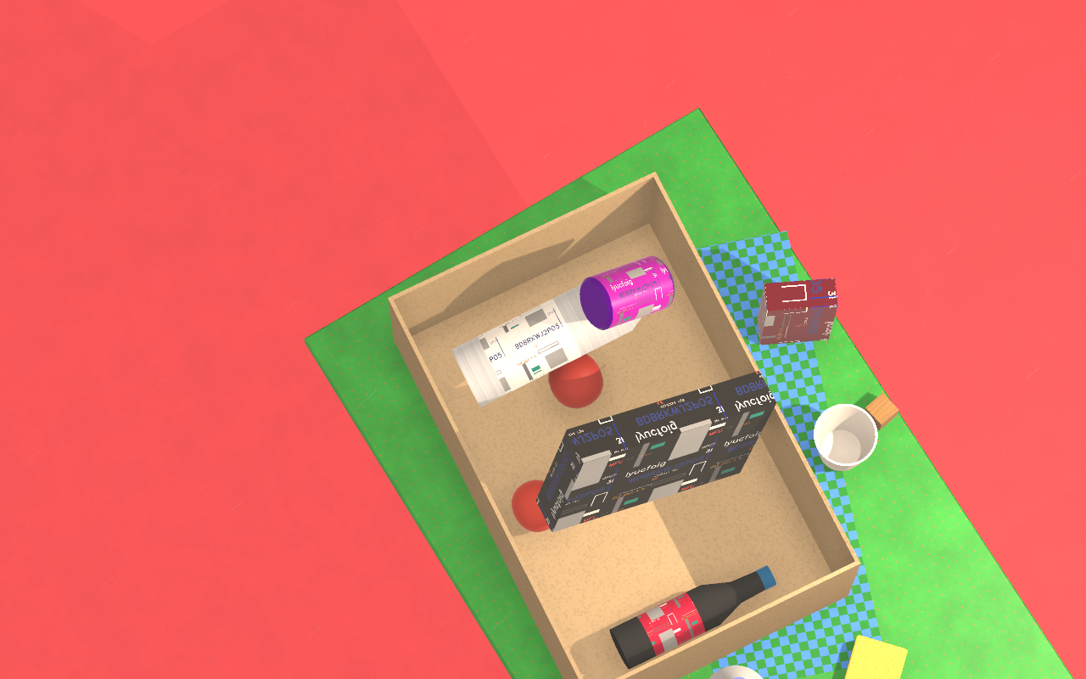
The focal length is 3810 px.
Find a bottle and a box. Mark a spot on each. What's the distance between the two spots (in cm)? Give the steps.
Bottle: pixel (685, 617), depth ≈ 513.4 cm
Box: pixel (654, 451), depth ≈ 499.6 cm
Difference across the image ≈ 23.3 cm
Depth difference = 513.4 - 499.6 = 13.8 cm
Total distance = √(difference across the image² + depth difference²) = √(23.3² + 13.8²) = 27.1 cm
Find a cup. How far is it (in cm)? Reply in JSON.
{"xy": [845, 436], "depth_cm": 526.0}
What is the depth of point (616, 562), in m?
5.215
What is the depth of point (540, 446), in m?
5.257
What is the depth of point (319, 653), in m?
5.843
